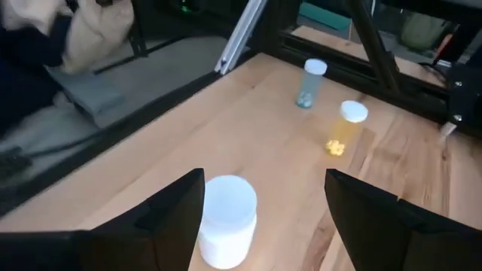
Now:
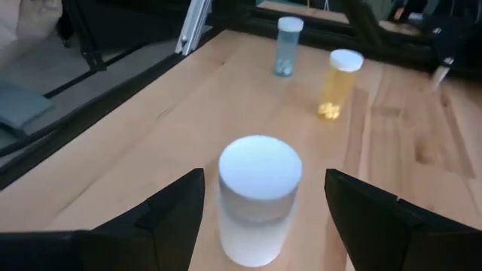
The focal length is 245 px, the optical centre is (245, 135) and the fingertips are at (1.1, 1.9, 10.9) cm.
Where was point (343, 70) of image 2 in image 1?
[348, 120]
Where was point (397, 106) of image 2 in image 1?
[398, 152]
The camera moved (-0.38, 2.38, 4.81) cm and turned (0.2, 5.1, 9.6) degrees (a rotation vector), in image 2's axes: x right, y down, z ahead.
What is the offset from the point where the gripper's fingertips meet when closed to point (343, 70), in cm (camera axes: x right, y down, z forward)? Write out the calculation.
Match in image 1: (348, 120)
Lens distortion: small
Corrected for the turn = (348, 120) rotated by (-0.2, -5.1, -9.6) degrees = (320, 107)
Shift in y = 107 - 70 = 37 px
Pixels from centre = 107 - 135 = -28 px
Depth = (focal length * move down - pixels from centre * move ahead) / shift = (245 * 2.38 - (-28) * 4.81) / 37 = (583.1 - (-134.68)) / 37 = 717.78 / 37 = 19.4 cm
Right of the camera = (x - centre x) * depth / focal length = (343 - 245) * 19.4 / 245 = 7.8 cm
Down from the camera = (y - centre y) * depth / focal length = (70 - 135) * 19.4 / 245 = -5.1 cm
Offset = (right, down, depth) - fingertips = (7.8, -5.1, 19.4) - (1.1, 1.9, 10.9) = (6.7, -7.0, 8.5) cm
Is that point where the fingertips would close? no
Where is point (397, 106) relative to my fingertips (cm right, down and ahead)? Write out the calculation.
Match in image 1: (398, 152)
Lens distortion: small
Corrected for the turn = (398, 152) rotated by (-0.2, -5.1, -9.6) degrees = (370, 129)
Shift in x = 370 - 397 = -27 px
Pixels from centre = 370 - 245 = 125 px
Depth = (focal length * move right - pixels from centre * move ahead) / shift = (245 * (-0.38) - 125 * 4.81) / (-27) = (-93.1 - 601.25) / (-27) = -694.35 / (-27) = 25.7 cm
Right of the camera ≈ 16.2 cm
Down from the camera ≈ -3.1 cm
Offset = (right, down, depth) - fingertips = (16.2, -3.1, 25.7) - (1.1, 1.9, 10.9) = (15.1, -5.0, 14.8) cm
Is that point where the fingertips would close? no
